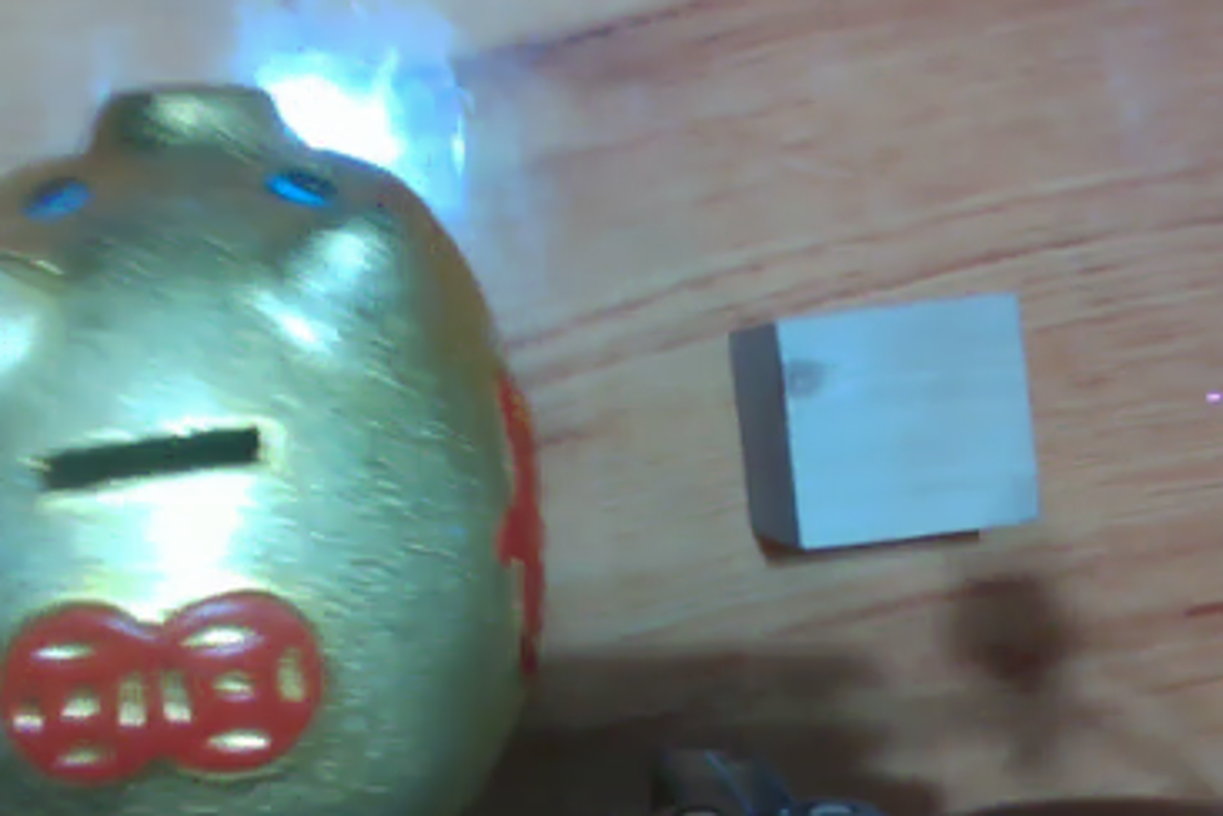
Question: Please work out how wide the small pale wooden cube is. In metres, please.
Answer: approximately 0.062 m

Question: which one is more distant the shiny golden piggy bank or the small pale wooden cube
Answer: the small pale wooden cube

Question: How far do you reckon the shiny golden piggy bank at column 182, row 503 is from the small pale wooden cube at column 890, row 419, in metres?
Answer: approximately 0.154 m

